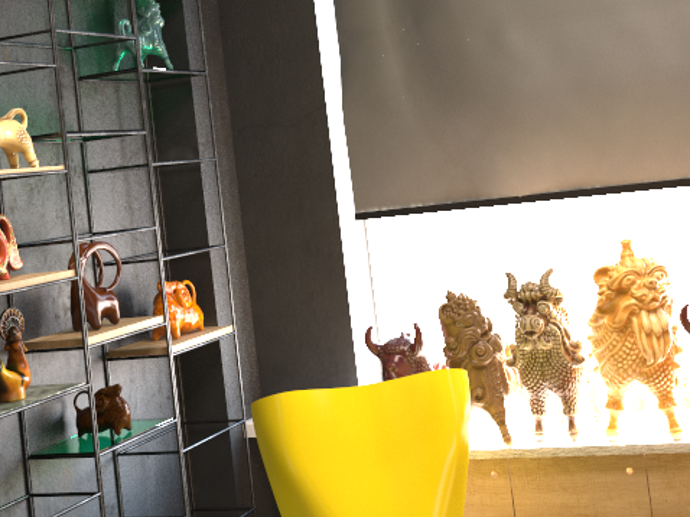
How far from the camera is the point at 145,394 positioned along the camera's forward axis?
4906 mm

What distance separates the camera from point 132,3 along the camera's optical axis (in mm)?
4473

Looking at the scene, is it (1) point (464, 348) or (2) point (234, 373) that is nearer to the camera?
(1) point (464, 348)

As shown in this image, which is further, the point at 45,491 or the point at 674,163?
the point at 674,163

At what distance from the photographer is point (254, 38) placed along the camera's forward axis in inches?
205

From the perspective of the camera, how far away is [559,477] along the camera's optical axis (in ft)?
14.1

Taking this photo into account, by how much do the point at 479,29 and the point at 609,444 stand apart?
1.63 meters

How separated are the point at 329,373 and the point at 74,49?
1.65 m

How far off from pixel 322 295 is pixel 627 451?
1.52 m

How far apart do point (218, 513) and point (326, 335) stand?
0.80 meters

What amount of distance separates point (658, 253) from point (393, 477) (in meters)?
1.73

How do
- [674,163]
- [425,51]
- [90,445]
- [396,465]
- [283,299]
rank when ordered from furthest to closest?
[283,299]
[425,51]
[674,163]
[90,445]
[396,465]

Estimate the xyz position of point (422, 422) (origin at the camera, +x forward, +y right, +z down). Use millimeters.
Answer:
(3794, 226, 470)

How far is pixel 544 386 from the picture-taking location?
4.31 meters

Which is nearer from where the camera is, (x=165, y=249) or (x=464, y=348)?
(x=464, y=348)

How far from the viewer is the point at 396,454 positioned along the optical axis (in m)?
3.80

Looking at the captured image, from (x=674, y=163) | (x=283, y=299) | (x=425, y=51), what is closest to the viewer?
(x=674, y=163)

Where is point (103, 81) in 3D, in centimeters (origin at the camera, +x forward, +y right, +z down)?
(475, -90, -66)

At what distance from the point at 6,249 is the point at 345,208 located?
1.66 metres

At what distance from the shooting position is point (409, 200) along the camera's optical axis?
5.04m

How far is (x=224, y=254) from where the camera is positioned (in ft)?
17.0

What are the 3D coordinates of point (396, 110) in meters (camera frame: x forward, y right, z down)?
(5.01, 0.20, -0.58)

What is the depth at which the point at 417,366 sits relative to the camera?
174 inches
